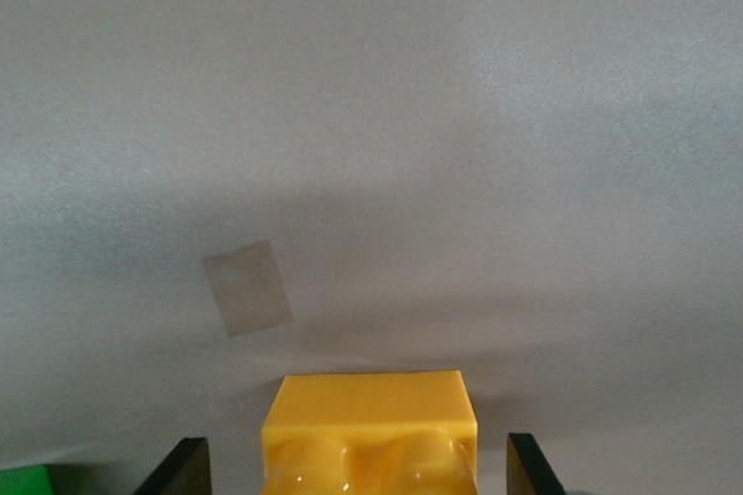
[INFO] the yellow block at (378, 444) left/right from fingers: 6 mm right.
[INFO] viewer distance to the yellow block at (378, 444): 145 mm.
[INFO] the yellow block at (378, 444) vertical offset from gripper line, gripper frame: 9 mm up.
